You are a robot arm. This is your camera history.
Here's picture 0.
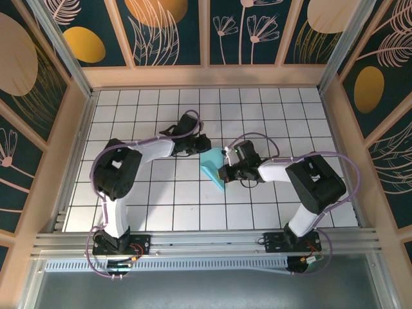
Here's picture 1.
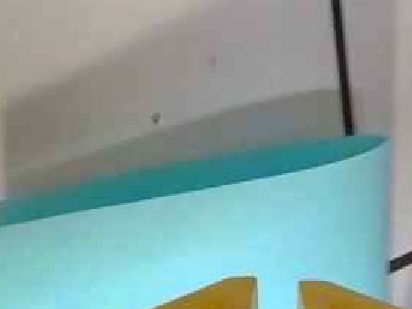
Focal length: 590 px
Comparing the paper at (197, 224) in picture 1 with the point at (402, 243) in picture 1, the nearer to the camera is the paper at (197, 224) in picture 1.
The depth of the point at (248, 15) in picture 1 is 140 millimetres.
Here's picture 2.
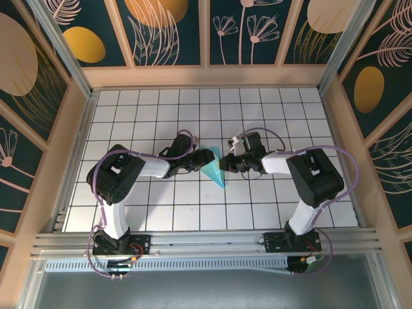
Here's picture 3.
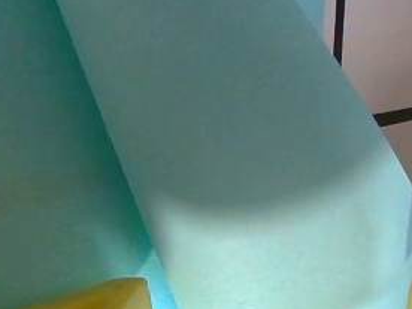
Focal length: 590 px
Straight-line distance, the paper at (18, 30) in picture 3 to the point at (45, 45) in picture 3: 4 millimetres.
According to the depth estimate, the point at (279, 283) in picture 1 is 154 millimetres from the camera.
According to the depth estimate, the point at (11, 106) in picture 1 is 117 millimetres from the camera.
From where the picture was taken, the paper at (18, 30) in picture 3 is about 82 millimetres away.
